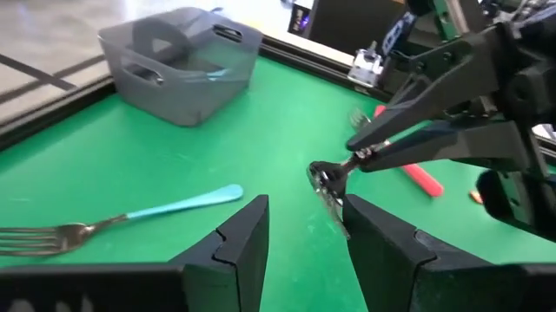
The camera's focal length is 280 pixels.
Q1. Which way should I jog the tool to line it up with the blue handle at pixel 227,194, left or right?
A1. Pretty sure it's left.

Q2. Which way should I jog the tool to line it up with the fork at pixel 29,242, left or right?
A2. Pretty sure it's left.

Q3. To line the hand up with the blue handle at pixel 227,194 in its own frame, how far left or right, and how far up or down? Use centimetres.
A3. Move the gripper 6.6 centimetres to the left and 7.9 centimetres down.

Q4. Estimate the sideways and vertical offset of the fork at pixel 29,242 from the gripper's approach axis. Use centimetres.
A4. In gripper coordinates, pointing the fingers straight at the fork at pixel 29,242 calls for a shift of 20.7 centimetres to the left and 8.1 centimetres down.

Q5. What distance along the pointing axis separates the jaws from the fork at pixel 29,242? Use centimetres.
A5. Looks like 8.5 centimetres.

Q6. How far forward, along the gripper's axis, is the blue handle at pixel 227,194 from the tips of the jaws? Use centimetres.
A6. Roughly 16.5 centimetres ahead of the tips.

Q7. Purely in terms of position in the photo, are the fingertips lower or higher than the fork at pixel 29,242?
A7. The fingertips are higher in the photo.

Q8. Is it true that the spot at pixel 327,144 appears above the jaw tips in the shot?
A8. Yes.

